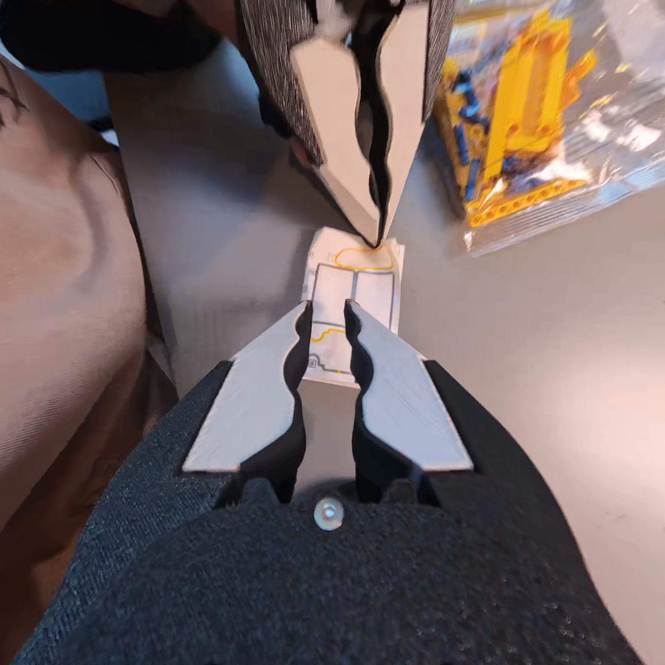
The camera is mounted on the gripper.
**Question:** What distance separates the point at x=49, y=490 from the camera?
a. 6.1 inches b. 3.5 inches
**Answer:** a.

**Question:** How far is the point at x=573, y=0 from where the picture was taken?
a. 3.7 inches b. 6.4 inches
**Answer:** b.

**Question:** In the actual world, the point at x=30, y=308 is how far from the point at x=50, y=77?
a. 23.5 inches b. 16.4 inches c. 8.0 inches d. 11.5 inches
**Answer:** d.

